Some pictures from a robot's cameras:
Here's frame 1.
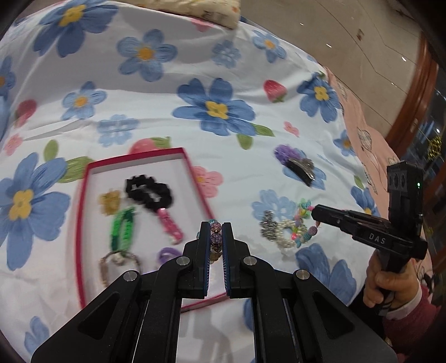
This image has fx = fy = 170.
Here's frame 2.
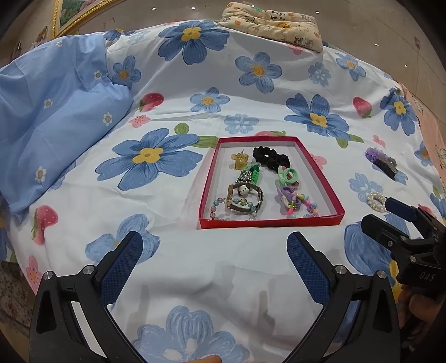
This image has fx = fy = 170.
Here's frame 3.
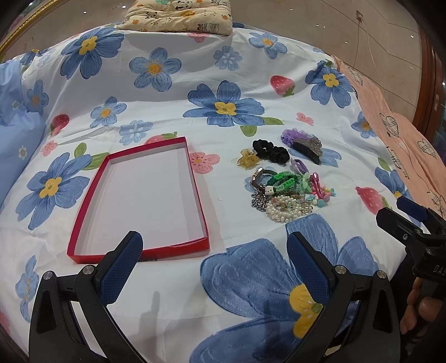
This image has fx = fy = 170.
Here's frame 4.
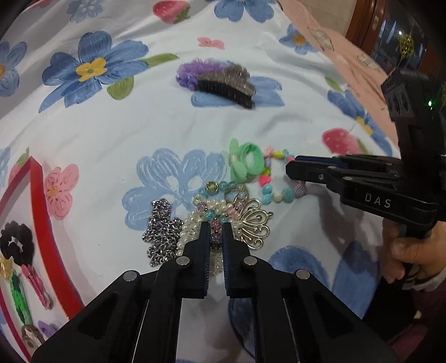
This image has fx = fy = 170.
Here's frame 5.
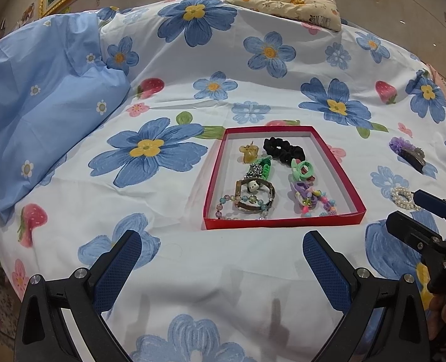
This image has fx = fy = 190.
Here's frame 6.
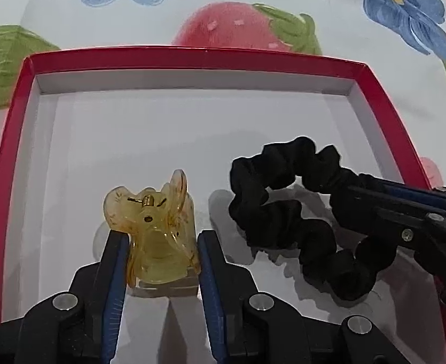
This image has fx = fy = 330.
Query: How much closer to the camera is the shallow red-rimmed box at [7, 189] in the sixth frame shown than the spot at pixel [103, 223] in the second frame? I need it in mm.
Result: 118 mm
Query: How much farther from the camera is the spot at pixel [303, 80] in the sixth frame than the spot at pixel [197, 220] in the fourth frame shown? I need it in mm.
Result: 56 mm
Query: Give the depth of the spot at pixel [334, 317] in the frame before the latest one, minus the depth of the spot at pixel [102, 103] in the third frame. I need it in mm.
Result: -375 mm
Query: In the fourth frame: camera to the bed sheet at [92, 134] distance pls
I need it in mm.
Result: Roughly 181 mm
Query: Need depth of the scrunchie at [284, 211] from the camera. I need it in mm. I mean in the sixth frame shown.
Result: Roughly 140 mm
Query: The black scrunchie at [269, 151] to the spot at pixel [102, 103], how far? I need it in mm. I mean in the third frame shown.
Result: Roughly 594 mm
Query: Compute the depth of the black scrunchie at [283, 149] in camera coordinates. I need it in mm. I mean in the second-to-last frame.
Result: Roughly 360 mm
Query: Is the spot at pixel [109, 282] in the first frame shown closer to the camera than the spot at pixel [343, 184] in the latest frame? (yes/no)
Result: No
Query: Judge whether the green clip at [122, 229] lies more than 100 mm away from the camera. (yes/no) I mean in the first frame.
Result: Yes
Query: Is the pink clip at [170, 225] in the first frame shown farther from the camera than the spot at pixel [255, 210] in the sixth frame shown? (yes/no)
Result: Yes
